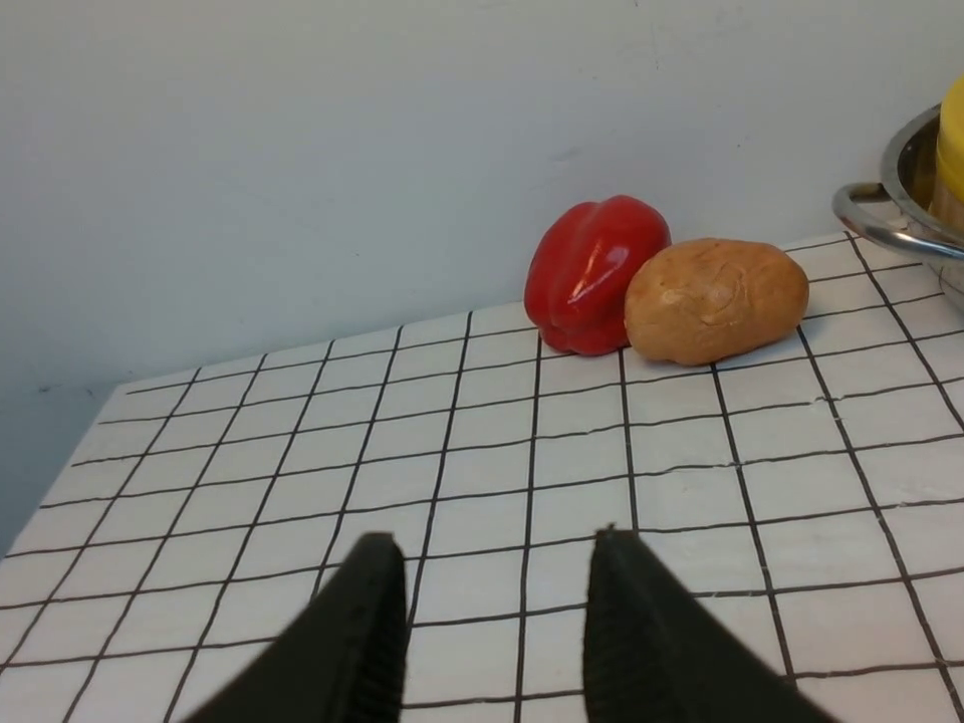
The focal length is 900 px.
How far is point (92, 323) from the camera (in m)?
0.62
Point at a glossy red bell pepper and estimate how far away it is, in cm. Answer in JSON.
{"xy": [595, 272], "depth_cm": 48.1}
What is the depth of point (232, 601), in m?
0.40
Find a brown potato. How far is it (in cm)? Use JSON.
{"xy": [716, 298], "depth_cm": 44.2}
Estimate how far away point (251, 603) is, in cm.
40.0
